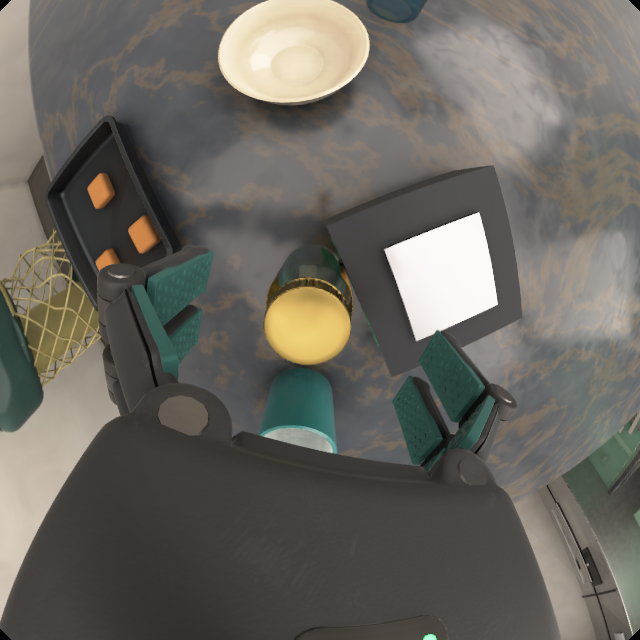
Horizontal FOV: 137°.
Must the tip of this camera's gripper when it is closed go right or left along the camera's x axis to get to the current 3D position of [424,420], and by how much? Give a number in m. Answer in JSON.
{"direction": "right", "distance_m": 0.051}

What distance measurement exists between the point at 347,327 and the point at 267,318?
46mm

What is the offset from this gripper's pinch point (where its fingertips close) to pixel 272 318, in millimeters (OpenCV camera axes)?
(-24, -9, 21)

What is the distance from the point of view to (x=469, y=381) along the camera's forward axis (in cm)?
9.2

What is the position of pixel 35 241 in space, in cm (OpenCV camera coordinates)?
(-179.5, -49.5, 94.5)

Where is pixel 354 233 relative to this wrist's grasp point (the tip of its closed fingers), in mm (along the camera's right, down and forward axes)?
(27, -68, 48)

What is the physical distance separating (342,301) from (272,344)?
4.9 cm

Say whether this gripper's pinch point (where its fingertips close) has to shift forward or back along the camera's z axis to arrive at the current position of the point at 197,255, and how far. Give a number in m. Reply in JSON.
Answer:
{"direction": "back", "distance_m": 0.030}

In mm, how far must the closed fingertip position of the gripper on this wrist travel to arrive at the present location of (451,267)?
123

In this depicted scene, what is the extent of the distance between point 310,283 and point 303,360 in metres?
0.048

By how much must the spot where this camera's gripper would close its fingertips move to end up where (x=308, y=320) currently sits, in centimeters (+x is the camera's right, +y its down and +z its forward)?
(-0.4, -0.8, 2.1)

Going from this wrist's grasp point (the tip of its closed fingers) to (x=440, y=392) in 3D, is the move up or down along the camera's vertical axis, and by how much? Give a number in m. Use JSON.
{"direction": "down", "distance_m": 0.024}

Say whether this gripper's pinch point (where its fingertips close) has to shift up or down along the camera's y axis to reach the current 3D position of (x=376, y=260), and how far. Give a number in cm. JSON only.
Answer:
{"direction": "up", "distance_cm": 5.0}

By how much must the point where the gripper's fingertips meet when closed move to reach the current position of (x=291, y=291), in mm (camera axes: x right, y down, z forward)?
(-12, -23, 14)

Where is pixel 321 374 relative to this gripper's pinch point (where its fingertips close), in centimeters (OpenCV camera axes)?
(0.5, 5.5, 17.9)

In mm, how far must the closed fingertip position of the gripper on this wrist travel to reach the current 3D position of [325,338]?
27

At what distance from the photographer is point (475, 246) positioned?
0.567ft

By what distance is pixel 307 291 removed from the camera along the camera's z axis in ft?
0.468

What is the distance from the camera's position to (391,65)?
16.7 cm

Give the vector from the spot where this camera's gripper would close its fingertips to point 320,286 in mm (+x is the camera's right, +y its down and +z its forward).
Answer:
(3, -26, 15)
